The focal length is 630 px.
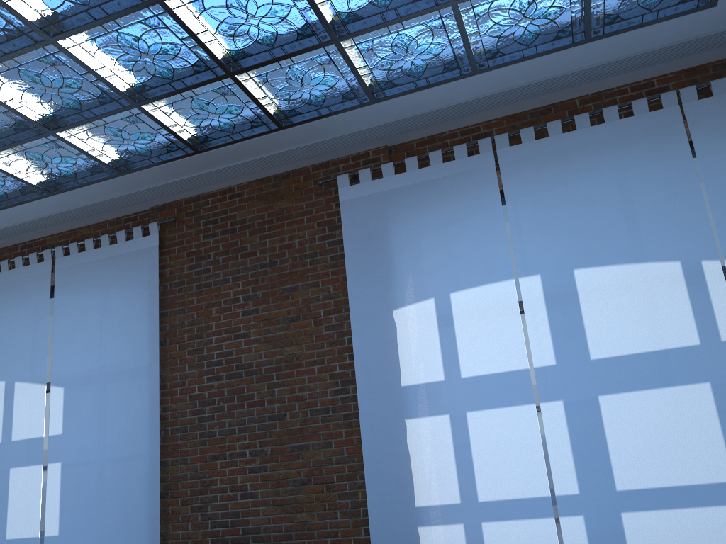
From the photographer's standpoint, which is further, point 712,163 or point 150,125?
point 150,125

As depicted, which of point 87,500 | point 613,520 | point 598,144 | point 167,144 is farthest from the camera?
point 87,500

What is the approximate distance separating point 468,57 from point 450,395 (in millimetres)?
2391

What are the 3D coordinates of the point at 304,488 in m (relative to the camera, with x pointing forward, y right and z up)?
(4.90, -0.46, -1.50)

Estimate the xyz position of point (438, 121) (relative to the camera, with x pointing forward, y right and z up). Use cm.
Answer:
(505, 61, 141)

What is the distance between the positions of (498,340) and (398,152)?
1852mm

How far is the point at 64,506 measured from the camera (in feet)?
18.2

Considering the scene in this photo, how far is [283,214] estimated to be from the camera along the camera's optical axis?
18.2 feet

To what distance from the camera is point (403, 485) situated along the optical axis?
458 cm

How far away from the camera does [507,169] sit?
15.9 ft

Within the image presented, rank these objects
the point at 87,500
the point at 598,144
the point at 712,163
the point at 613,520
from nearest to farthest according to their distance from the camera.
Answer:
1. the point at 613,520
2. the point at 712,163
3. the point at 598,144
4. the point at 87,500

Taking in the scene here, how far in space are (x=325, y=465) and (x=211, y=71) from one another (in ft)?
9.83

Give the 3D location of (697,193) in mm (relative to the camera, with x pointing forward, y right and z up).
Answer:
(4352, 2321, 716)

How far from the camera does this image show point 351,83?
14.7ft

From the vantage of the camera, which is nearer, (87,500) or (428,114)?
(428,114)

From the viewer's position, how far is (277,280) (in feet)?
17.8

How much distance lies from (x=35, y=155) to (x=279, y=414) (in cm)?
285

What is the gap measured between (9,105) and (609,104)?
4.37 m

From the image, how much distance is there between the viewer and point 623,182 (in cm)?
454

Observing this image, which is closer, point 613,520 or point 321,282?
point 613,520

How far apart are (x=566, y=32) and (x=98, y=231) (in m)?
4.65

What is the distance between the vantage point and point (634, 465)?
13.5 ft

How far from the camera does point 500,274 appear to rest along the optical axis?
469 cm
